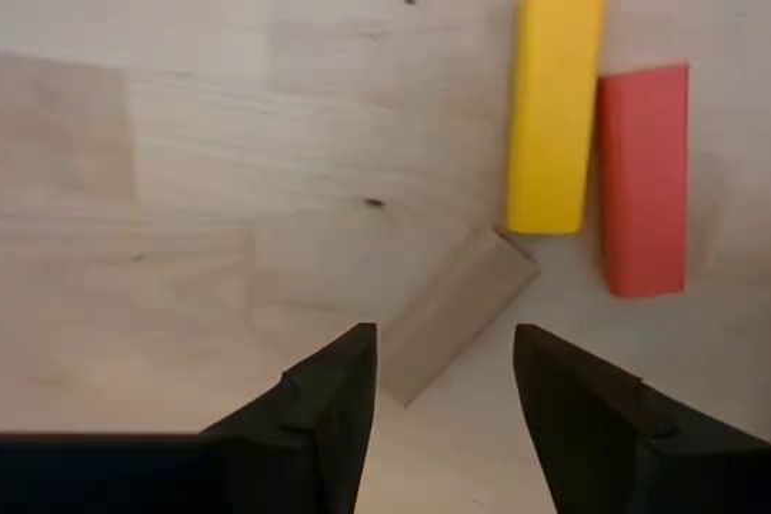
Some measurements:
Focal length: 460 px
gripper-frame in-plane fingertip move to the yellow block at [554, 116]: 3.5 centimeters right; 4.7 centimeters up
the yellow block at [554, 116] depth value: 14.0 centimeters
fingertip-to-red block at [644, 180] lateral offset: 6.6 centimeters right
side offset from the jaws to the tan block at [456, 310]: 0.9 centimeters right
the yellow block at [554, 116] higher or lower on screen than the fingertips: higher
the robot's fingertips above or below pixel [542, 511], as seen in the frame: above
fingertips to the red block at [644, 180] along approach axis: 5.1 centimeters
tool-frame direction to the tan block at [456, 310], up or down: down
